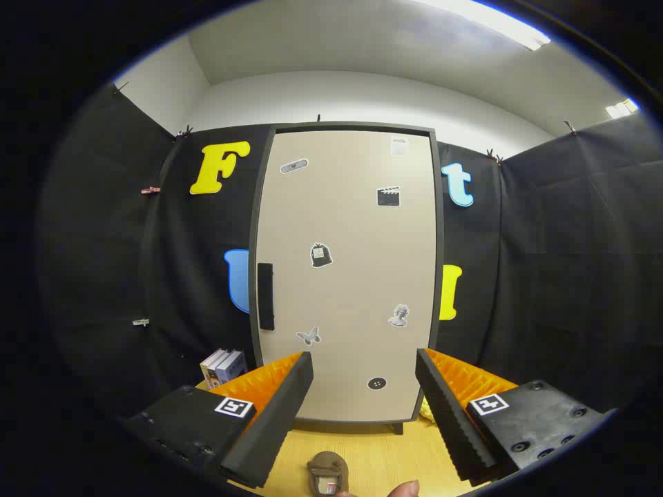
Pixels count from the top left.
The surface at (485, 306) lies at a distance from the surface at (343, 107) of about 142.1 centimetres.
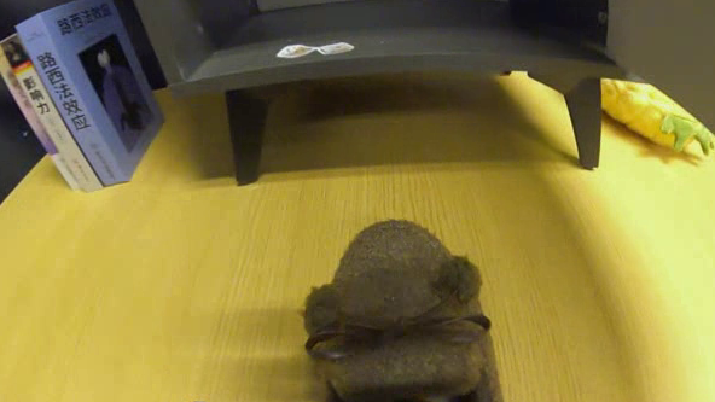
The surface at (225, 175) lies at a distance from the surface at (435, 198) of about 20.9 centimetres.
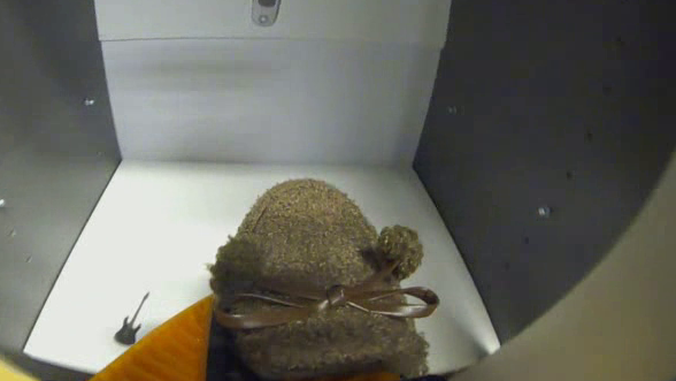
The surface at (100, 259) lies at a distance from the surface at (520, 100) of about 34.3 centimetres.
